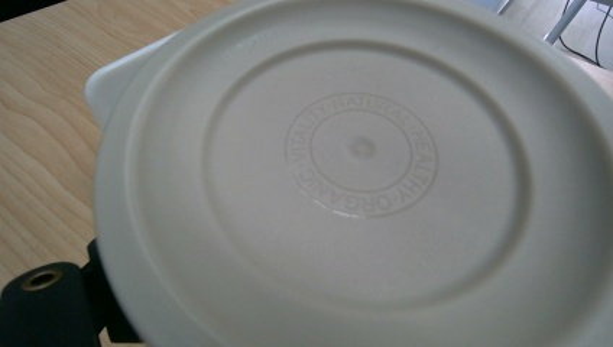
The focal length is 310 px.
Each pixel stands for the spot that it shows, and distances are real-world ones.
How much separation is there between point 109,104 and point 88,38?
228mm

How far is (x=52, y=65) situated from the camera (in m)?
0.261

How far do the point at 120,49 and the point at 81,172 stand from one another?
137 mm

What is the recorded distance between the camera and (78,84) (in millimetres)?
249

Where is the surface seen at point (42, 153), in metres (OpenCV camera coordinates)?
(-0.175, -0.014, 0.207)

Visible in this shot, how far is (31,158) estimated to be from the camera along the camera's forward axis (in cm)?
20.5

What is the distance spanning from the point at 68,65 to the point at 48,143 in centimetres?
9.0

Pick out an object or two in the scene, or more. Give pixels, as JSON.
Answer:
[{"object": "round cream plate", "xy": [362, 180]}]

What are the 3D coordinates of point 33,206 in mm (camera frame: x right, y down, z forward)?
(-161, 19, 185)

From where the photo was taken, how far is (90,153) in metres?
0.209

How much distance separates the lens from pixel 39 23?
0.296m

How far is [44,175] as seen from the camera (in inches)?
7.76

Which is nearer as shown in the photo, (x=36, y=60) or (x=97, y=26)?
(x=36, y=60)

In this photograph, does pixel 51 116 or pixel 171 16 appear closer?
pixel 51 116

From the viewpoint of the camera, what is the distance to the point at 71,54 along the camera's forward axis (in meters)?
0.271

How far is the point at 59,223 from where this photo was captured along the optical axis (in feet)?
0.586

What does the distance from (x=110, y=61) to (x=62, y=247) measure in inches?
6.80

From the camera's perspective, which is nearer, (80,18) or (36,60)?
(36,60)
